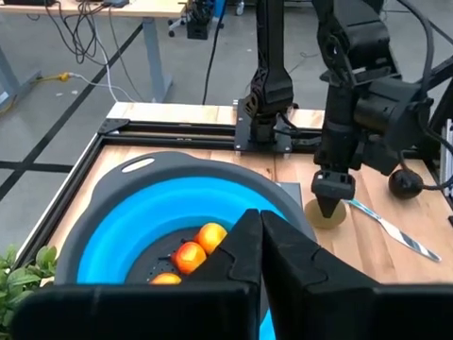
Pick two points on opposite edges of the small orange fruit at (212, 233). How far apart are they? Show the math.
True size ≈ 2.8 cm
Opposite edges: (201, 246), (220, 225)
Size in pixels = sqrt((220 - 201)^2 + (246 - 225)^2) = 28 px
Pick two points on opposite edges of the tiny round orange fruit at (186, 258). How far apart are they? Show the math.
True size ≈ 3.0 cm
Opposite edges: (177, 268), (200, 245)
Size in pixels = sqrt((200 - 177)^2 + (268 - 245)^2) = 33 px
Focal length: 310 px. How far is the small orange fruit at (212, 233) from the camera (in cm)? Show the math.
Distance = focal length * true size / size in pixels = 310 * 2.8 / 28 = 31.0 cm
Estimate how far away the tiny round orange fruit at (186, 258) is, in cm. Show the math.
Distance = focal length * true size / size in pixels = 310 * 3.0 / 33 = 28.2 cm
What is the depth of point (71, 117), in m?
2.276
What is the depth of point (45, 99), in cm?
245.5
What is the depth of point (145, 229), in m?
0.308
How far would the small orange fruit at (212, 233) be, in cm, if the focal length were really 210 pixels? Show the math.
Distance = focal length * true size / size in pixels = 210 * 2.8 / 28 = 21.0 cm
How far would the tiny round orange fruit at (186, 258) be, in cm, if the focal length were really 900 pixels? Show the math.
Distance = focal length * true size / size in pixels = 900 * 3.0 / 33 = 81.8 cm
